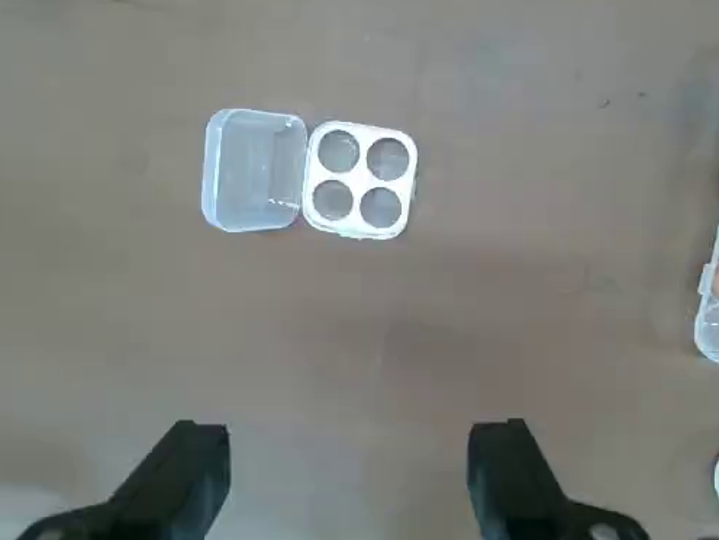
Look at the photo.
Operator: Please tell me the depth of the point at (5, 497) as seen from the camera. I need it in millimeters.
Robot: 687
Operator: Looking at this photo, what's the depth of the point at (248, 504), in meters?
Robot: 0.659
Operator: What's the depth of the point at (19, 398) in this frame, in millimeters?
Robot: 653
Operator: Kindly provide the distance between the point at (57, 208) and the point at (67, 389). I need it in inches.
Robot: 8.1
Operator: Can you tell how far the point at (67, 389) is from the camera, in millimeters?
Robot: 645
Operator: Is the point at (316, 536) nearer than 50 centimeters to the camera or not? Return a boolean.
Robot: false
